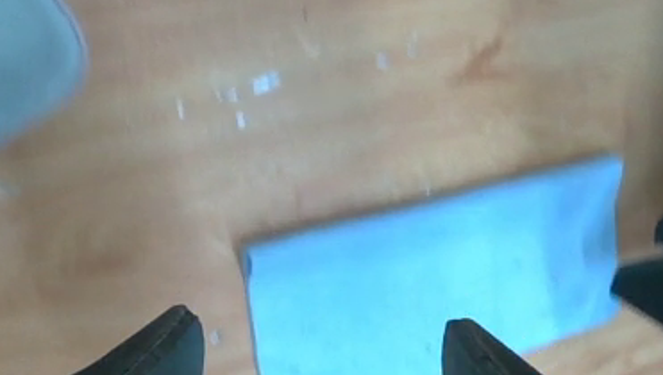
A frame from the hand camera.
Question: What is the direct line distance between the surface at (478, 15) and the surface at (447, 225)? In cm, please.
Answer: About 7.0 centimeters apart.

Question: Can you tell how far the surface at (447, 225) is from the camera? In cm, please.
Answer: About 26.0 centimeters.

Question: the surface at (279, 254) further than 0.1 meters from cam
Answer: yes

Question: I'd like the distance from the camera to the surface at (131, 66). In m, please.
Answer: 0.215 meters from the camera.

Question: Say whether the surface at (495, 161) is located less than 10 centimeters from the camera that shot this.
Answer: no

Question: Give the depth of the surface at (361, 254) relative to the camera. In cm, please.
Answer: Somewhere near 25.0 centimeters.

